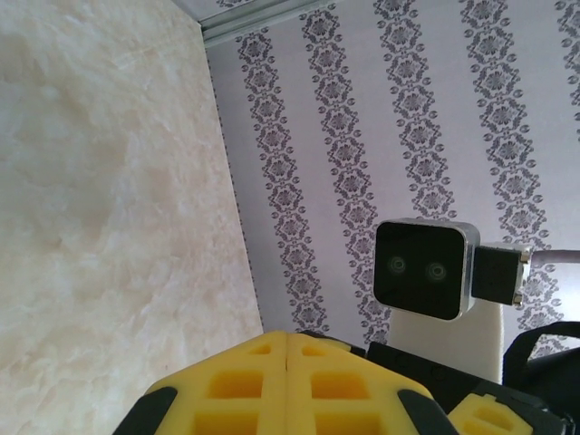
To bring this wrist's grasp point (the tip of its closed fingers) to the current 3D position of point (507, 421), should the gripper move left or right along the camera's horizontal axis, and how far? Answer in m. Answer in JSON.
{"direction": "right", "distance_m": 0.069}

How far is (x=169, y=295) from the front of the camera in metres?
0.408

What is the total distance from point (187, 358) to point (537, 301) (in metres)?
0.583

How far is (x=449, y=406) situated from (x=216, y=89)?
0.707 metres

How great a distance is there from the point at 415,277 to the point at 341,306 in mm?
554

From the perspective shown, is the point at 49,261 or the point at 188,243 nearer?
the point at 49,261

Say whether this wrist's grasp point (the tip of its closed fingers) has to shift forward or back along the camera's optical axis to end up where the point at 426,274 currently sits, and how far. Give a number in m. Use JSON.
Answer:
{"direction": "forward", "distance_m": 0.065}

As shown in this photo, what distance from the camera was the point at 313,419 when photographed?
56mm

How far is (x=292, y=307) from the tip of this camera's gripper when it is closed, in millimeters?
641

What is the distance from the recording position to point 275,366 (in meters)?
0.072

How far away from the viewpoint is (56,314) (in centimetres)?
26.8

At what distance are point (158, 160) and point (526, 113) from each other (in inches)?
23.26

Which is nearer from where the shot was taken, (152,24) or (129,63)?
(129,63)

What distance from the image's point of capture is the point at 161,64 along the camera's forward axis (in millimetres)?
485

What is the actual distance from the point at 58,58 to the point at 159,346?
0.294 meters

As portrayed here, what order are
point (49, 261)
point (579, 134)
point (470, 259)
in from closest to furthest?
point (470, 259) → point (49, 261) → point (579, 134)

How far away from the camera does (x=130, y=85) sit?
0.411 meters

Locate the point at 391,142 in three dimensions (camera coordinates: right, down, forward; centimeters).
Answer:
(19.7, -14.2, 64.9)

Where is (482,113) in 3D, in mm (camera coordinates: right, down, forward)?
(341, -183, 607)

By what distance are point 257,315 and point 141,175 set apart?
1.147ft

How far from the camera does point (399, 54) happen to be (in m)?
0.633

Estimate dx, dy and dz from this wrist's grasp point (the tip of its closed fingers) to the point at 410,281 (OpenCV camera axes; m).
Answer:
(0.057, -0.006, 0.070)

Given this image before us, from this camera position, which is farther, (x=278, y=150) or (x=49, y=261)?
(x=278, y=150)

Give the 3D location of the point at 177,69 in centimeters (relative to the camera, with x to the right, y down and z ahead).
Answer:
(-15.9, -22.5, 52.7)

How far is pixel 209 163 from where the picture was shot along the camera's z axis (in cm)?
57.4

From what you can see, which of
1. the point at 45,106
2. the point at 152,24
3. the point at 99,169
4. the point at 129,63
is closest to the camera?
the point at 45,106

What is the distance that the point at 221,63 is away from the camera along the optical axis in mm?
718
